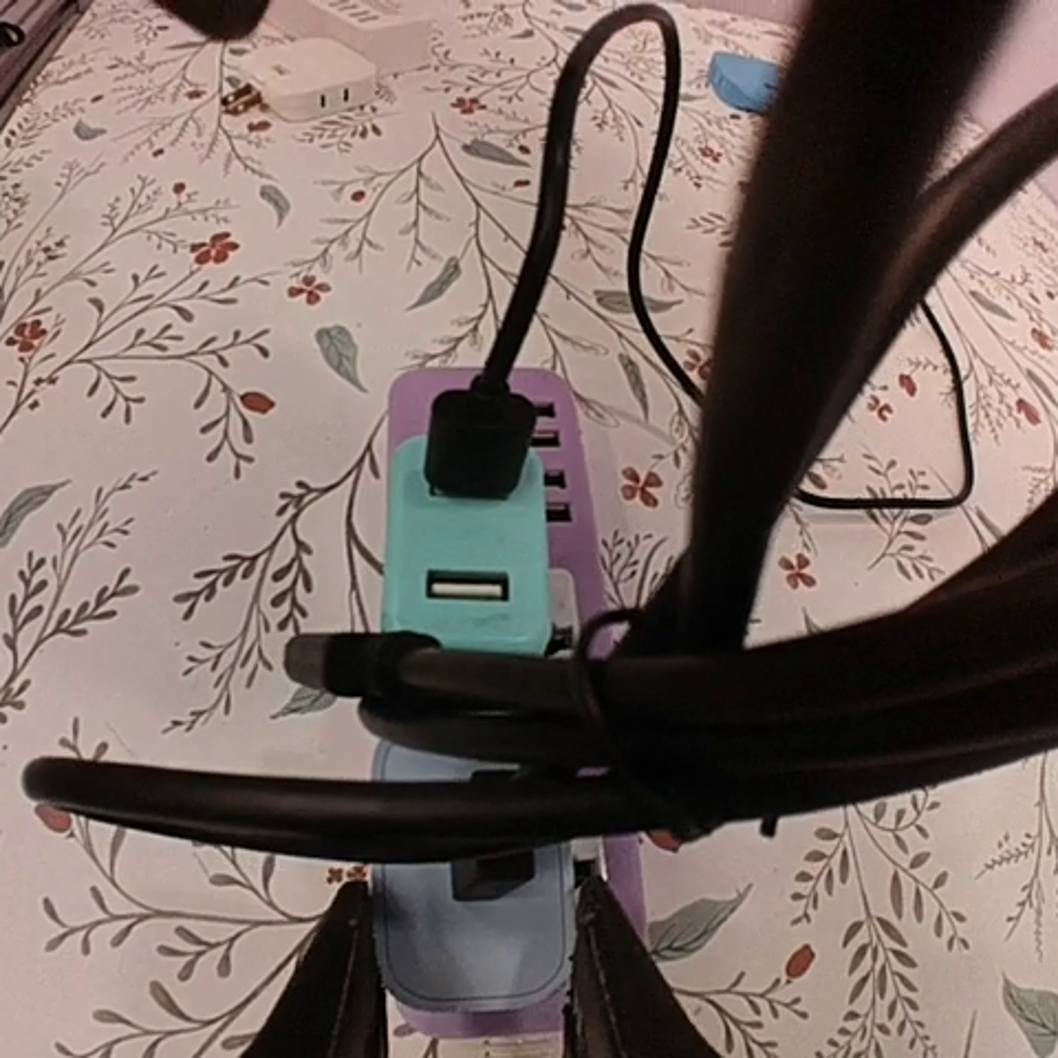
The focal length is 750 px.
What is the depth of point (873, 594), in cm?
20.9
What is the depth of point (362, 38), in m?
0.326
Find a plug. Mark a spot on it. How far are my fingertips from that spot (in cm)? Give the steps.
Where the fingertips would meet: pixel (472, 911), depth ≈ 9.3 cm
Plug: pixel (483, 428), depth ≈ 10.5 cm
Ahead = object depth - fingertip depth = 10.5 - 9.3 = 1.2 cm
Right of the fingertips ≈ 0.2 cm
Down from the fingertips ≈ -6.6 cm
Straight-line distance = √(ahead² + right² + down²) = √(1.2² + 0.2² + (-6.6)²) = 6.7 cm
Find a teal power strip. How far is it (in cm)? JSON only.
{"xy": [468, 560], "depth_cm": 11.0}
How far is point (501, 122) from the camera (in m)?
0.332
